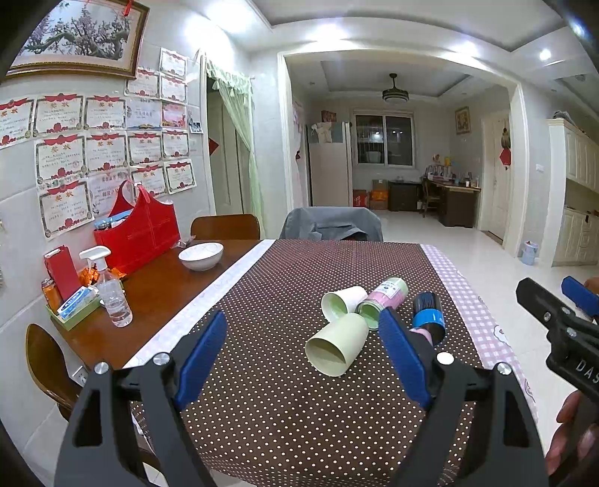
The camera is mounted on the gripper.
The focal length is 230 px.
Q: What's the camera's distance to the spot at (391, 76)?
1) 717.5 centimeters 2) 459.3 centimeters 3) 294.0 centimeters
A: 3) 294.0 centimeters
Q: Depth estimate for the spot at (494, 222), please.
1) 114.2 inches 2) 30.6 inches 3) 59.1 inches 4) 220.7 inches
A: 1) 114.2 inches
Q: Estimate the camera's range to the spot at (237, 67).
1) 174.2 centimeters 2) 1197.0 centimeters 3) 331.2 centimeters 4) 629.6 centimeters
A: 1) 174.2 centimeters
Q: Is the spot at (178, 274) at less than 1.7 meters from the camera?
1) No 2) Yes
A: 2) Yes
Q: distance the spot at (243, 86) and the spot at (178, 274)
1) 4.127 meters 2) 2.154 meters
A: 2) 2.154 meters
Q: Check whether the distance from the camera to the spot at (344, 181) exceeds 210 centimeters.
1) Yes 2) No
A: 1) Yes
